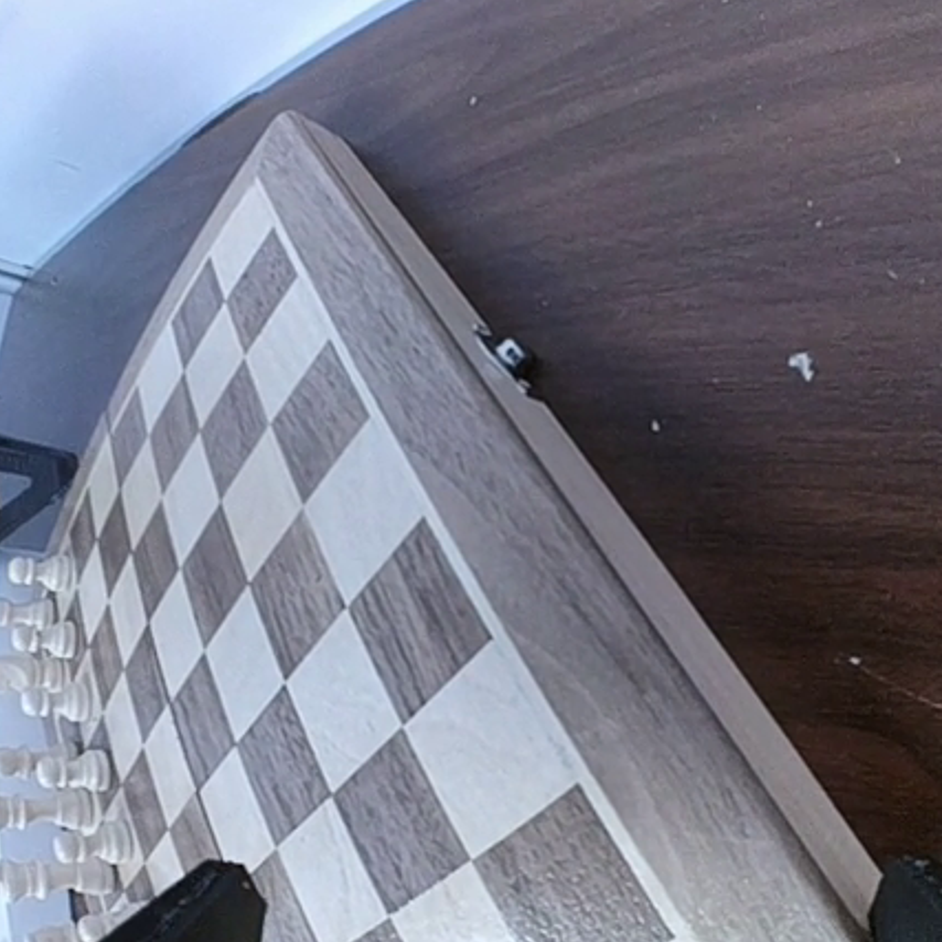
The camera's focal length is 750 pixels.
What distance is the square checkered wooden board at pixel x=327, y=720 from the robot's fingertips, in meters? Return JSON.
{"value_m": 0.085}
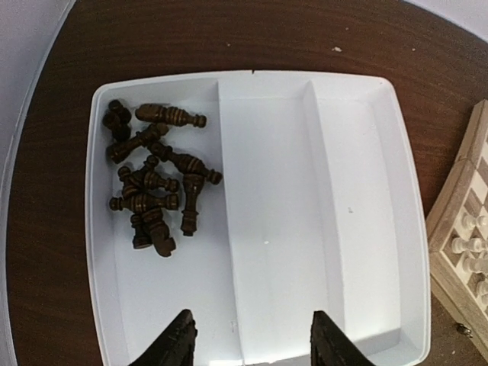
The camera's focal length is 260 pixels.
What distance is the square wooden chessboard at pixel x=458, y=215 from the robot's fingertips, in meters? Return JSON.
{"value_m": 0.246}
